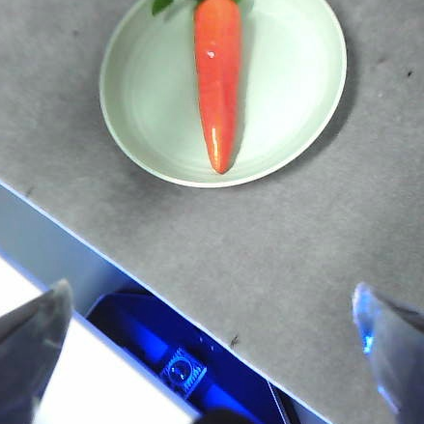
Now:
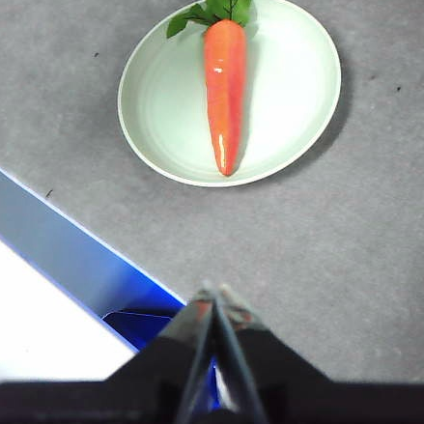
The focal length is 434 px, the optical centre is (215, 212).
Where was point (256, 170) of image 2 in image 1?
[253, 167]
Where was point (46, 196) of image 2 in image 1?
[27, 195]
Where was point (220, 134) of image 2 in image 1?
[213, 127]
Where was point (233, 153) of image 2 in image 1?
[227, 148]
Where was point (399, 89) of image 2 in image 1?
[410, 74]
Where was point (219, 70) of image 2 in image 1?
[212, 55]
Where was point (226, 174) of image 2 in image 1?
[220, 171]
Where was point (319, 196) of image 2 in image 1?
[321, 195]
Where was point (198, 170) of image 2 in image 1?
[190, 166]
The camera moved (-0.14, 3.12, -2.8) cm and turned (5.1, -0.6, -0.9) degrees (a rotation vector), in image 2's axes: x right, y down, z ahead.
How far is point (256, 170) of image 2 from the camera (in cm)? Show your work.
Match in image 1: (253, 167)
Lens distortion: small
Corrected for the turn = (253, 167) rotated by (-5.1, 0.6, 0.9) degrees = (258, 206)
Shift in y = 206 - 170 = 36 px
Pixels from centre = 206 - 212 = -6 px
Depth = (focal length × move down - pixels from centre × move ahead) / shift = (434 × 3.12 - (-6) × (-2.8)) / 36 = (1354.08 - 16.8) / 36 = 1337.28 / 36 = 37.1 cm
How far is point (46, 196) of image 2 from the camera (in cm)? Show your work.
Match in image 1: (27, 195)
Lens distortion: small
Corrected for the turn = (27, 195) rotated by (-5.1, 0.6, 0.9) degrees = (32, 231)
Shift in y = 231 - 196 = 35 px
Pixels from centre = 231 - 212 = 19 px
Depth = (focal length × move down - pixels from centre × move ahead) / shift = (434 × 3.12 - 19 × (-2.8)) / 35 = (1354.08 - (-53.2)) / 35 = 1407.28 / 35 = 40.2 cm
